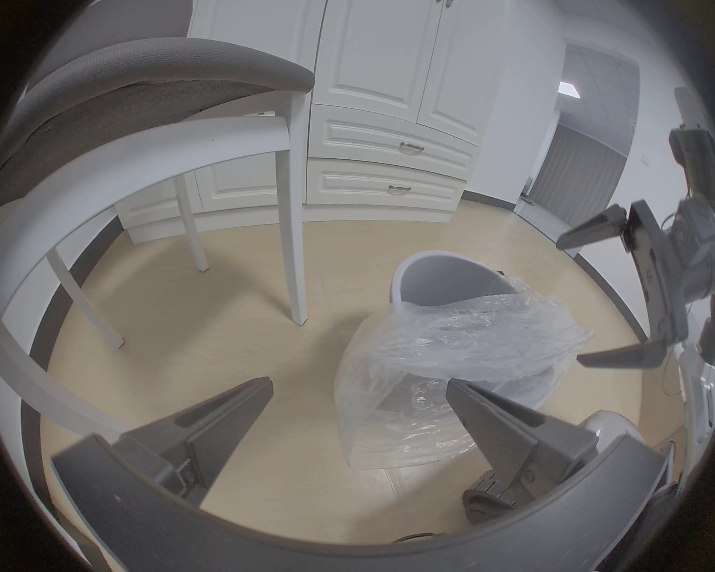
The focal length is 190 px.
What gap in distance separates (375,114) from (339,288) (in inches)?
24.06

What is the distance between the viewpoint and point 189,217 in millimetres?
378

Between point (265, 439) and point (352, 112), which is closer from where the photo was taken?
point (265, 439)

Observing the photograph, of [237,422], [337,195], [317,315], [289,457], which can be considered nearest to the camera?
[237,422]

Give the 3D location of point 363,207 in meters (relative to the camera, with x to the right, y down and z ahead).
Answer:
(0.027, -0.350, 0.812)

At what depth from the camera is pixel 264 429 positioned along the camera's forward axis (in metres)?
0.261

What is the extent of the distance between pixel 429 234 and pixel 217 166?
2.969 ft

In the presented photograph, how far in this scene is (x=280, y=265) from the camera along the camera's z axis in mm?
563

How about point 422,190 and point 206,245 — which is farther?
point 422,190

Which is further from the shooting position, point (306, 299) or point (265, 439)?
point (306, 299)

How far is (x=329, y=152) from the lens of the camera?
59.0 cm

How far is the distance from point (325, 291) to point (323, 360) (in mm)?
194

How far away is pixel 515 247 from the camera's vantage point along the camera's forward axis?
40.04 inches

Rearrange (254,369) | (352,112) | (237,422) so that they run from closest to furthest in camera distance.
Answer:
(237,422), (254,369), (352,112)

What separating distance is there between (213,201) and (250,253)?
0.266 meters

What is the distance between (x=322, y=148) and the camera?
575 mm

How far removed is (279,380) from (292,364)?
0.135 feet

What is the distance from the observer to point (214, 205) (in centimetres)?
57.8

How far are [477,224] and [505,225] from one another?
0.470 metres

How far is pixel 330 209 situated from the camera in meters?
0.774

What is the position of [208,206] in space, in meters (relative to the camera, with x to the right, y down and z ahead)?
(-0.551, -0.298, 0.574)

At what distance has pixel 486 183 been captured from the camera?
151.5 cm

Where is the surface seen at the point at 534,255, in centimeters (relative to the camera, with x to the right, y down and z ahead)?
(121.4, -21.9, 102.0)
